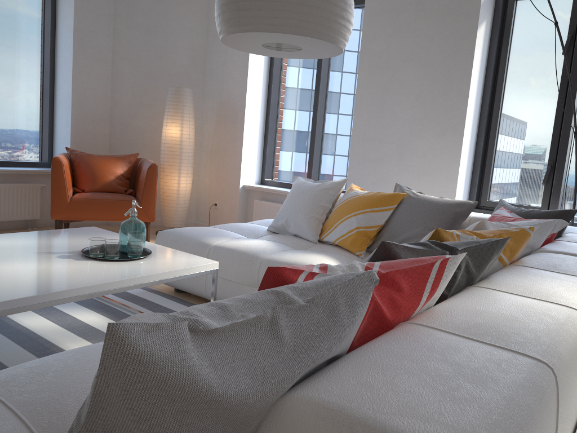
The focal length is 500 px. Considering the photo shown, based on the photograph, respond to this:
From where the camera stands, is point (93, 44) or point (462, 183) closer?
point (462, 183)

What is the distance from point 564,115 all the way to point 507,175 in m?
0.63

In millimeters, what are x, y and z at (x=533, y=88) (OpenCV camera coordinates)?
(1963, -1028, 4006)

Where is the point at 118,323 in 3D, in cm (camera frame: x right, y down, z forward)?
(-16, 10, 47)

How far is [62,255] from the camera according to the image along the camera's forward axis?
233cm

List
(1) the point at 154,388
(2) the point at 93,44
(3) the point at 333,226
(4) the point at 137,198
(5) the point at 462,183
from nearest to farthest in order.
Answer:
(1) the point at 154,388, (3) the point at 333,226, (5) the point at 462,183, (4) the point at 137,198, (2) the point at 93,44

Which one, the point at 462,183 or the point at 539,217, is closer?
the point at 539,217

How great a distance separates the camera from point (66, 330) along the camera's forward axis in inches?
101

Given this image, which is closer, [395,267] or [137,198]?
[395,267]

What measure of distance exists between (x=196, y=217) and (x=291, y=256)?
124 inches

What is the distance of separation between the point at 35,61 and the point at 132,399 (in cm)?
563

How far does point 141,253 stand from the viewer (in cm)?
241

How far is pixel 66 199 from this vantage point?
4261 mm

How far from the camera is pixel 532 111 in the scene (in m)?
4.02

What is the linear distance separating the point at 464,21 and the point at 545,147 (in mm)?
1187

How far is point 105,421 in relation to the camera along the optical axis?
0.55 m

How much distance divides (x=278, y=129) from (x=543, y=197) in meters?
2.79

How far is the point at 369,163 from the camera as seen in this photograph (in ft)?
14.4

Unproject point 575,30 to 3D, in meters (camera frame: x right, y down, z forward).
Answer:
(2.16, -1.40, 3.77)

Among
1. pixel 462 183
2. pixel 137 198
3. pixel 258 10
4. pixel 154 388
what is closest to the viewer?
pixel 154 388

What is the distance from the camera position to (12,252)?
2.31m

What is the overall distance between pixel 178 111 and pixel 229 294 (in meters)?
2.74

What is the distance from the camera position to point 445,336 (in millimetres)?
889
